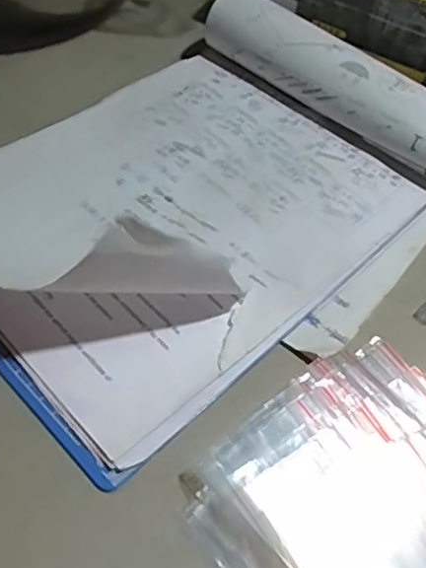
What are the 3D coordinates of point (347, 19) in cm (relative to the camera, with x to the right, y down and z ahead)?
(10.5, -20.6, 46.5)

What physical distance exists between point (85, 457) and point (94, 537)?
3.6cm

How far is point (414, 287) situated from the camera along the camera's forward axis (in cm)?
36.2

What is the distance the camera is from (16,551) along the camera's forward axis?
0.263m

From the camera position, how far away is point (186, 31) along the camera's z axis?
1.698 ft

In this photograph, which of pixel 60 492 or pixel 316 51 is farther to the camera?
pixel 316 51

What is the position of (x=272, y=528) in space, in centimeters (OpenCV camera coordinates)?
(2.6, 10.8, 27.0)

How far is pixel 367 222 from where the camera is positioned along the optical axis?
1.247 ft

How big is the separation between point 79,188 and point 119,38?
0.666ft

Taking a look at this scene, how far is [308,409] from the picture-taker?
0.302 m

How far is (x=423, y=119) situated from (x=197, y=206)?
0.527 ft

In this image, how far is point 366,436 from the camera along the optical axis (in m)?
0.296

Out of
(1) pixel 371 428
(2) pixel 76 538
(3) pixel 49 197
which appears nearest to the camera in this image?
(2) pixel 76 538

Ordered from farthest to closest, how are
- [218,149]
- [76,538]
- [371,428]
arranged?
[218,149] → [371,428] → [76,538]

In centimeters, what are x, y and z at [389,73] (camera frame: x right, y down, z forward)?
(12.2, -14.6, 41.6)

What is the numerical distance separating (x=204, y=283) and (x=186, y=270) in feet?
0.064

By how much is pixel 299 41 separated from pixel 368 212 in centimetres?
14.2

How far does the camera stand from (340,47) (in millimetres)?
428

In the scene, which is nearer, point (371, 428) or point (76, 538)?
point (76, 538)

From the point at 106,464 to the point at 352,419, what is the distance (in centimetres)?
12.1

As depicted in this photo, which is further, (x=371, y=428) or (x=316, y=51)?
(x=316, y=51)

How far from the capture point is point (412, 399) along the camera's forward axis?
31.4 centimetres

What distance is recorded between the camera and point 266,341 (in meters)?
0.327
